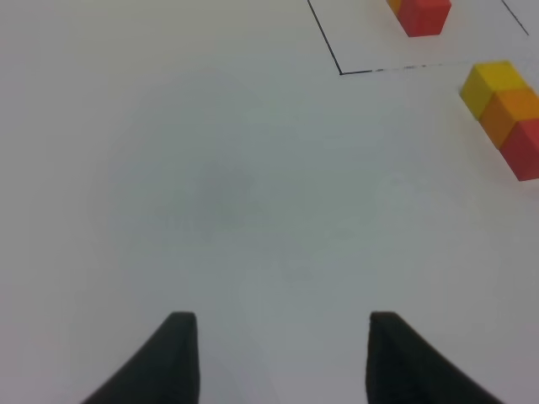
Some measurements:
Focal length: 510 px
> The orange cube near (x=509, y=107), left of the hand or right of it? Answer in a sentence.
Relative to the end effector, the orange cube near (x=509, y=107) falls on the right.
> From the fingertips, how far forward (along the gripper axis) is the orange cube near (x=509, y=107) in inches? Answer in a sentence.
Depth-wise, along the approach, the orange cube near (x=509, y=107) lies in front of the fingers by 14.4 inches.
